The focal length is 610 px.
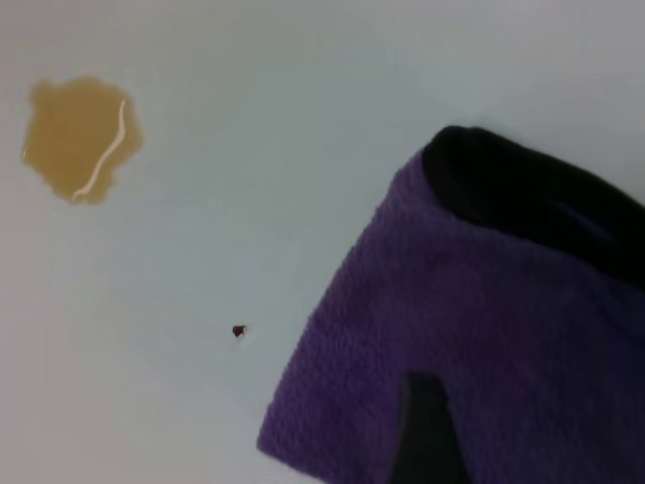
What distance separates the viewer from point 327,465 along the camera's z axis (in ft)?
0.59

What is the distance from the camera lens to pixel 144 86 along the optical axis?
21.8cm

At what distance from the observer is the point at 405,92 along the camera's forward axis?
0.20m

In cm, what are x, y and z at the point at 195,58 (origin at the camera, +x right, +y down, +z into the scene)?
(-4.3, -6.6, 21.6)

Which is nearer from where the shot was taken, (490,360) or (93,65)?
(490,360)

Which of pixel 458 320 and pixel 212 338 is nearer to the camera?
pixel 458 320

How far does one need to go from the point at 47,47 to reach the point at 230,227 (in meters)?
0.10

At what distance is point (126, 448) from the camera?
0.21 meters

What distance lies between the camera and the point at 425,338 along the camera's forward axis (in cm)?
17.8

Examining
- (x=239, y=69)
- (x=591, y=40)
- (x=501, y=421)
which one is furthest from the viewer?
(x=239, y=69)

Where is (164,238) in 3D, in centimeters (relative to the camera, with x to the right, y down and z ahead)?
(-5.2, -0.3, 21.1)

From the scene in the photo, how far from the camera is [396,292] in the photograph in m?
0.18

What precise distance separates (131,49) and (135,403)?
12.4 cm

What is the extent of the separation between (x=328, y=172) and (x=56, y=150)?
0.326ft

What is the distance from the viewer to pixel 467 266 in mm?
180

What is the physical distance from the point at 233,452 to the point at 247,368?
0.03 m

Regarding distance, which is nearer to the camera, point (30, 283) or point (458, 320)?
point (458, 320)

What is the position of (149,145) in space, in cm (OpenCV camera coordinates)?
(-5.9, -3.6, 21.5)

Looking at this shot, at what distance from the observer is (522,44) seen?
0.642ft

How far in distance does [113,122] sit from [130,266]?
0.05m

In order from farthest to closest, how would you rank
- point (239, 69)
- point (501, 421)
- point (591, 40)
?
point (239, 69), point (591, 40), point (501, 421)

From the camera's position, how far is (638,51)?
189 mm

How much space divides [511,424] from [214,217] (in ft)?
0.37
